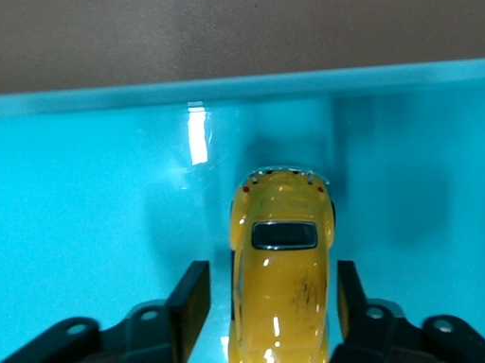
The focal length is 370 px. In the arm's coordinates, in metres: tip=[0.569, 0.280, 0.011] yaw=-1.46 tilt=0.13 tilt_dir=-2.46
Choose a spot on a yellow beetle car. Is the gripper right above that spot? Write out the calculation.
Yellow beetle car: at (279, 272)
Going straight down, the gripper lands at: (272, 278)
Error right in the picture ≈ 0.003 m
Error up in the picture ≈ 0.017 m
Picture right, in the arm's axes = (cos(yaw), sin(yaw)) = (cos(-1.46), sin(-1.46)) = (0.111, -0.994)
Picture up, in the arm's axes = (-sin(yaw), cos(yaw)) = (0.994, 0.111)
Move = error right × picture right + error up × picture up = 0.003 × (0.111, -0.994) + 0.017 × (0.994, 0.111) = (0.017, -0.001) m
Target = tip + move = (0.569, 0.280) + (0.017, -0.001) = (0.586, 0.279) m
Distance to move = √(0.017² + (-0.001)²) = 0.017 m
Lined up (within 0.02 m)? 0.017 < 0.02, so yes
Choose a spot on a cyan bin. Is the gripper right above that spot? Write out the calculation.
Cyan bin: at (95, 193)
Going straight down, the gripper lands at: (272, 278)
Error right in the picture ≈ -0.082 m
Error up in the picture ≈ 0.037 m
Picture right, in the arm's axes = (cos(yaw), sin(yaw)) = (cos(-1.46), sin(-1.46)) = (0.111, -0.994)
Picture up, in the arm's axes = (-sin(yaw), cos(yaw)) = (0.994, 0.111)
Move = error right × picture right + error up × picture up = -0.082 × (0.111, -0.994) + 0.037 × (0.994, 0.111) = (0.028, 0.086) m
Target = tip + move = (0.569, 0.280) + (0.028, 0.086) = (0.597, 0.366) m
Distance to move = √(0.028² + 0.086²) = 0.090 m
Lined up (within 0.02 m)? 0.090 ≥ 0.02, so no
